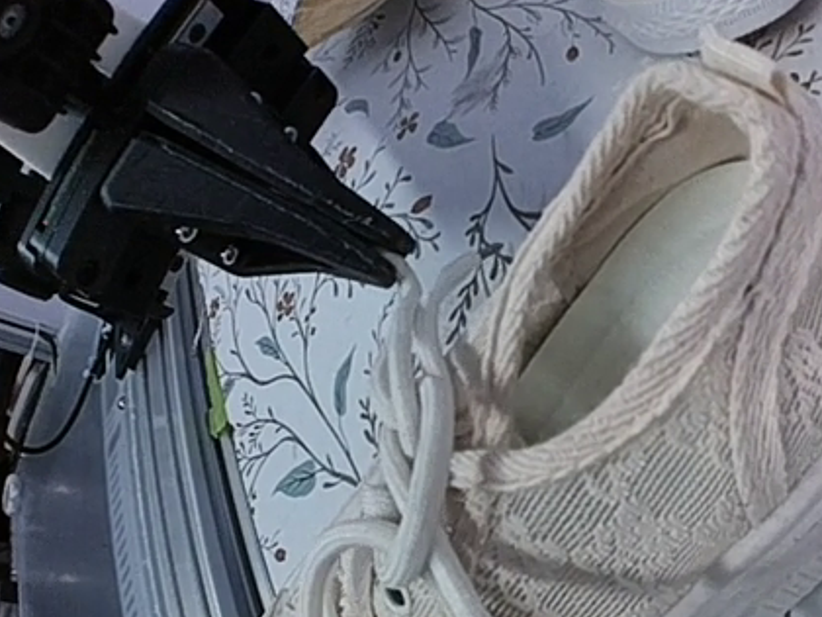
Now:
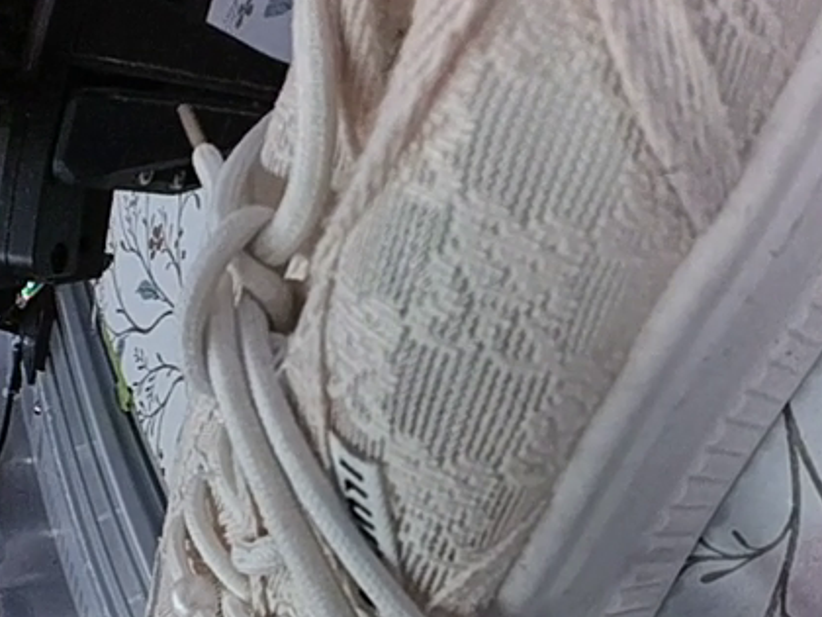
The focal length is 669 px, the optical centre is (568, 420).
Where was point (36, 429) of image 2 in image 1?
[114, 420]
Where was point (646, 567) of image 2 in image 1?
out of view
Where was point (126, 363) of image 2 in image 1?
[232, 401]
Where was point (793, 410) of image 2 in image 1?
[792, 616]
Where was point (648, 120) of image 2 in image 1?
[742, 477]
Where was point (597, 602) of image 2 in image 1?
out of view
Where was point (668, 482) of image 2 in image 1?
out of view
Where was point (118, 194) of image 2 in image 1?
hidden
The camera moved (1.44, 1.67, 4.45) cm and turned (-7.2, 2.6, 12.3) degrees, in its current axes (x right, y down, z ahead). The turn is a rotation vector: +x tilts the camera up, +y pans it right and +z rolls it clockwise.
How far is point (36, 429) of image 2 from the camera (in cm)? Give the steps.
Match in image 1: (114, 420)
Lens distortion: too large to triangulate
Estimated depth ≈ 37.2 cm
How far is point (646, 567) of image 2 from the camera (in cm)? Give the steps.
Match in image 1: out of view, so can't triangulate
Estimated depth ≈ 9.8 cm
